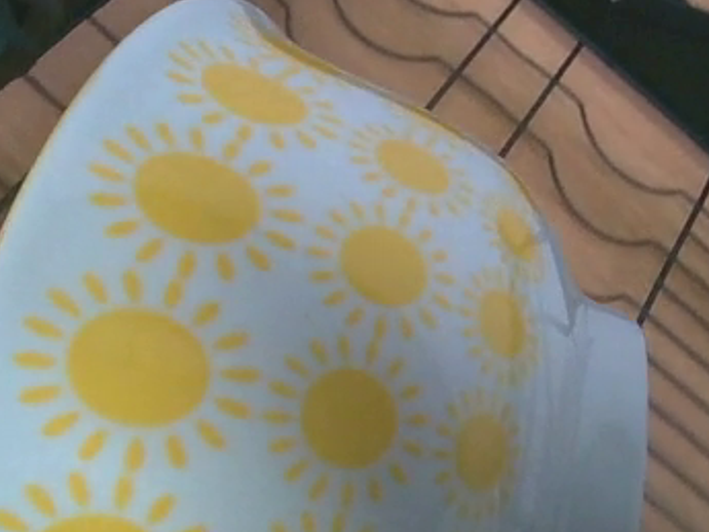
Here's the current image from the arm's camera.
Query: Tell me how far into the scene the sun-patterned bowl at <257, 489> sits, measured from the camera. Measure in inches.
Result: Measured from the camera, the sun-patterned bowl at <257, 489> is 2.5 inches away.
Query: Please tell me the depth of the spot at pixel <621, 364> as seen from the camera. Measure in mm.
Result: Relative to the camera, the spot at pixel <621, 364> sits at a depth of 93 millimetres.
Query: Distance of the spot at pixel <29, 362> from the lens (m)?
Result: The spot at pixel <29, 362> appears at a camera distance of 0.060 metres.
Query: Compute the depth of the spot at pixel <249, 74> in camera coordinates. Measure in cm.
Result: In camera coordinates, the spot at pixel <249, 74> has a depth of 8.1 centimetres.
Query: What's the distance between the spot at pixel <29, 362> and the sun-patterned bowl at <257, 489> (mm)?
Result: The sun-patterned bowl at <257, 489> lies at a distance from the spot at pixel <29, 362> of about 20 millimetres.
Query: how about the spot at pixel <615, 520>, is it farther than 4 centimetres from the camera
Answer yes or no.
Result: Yes.
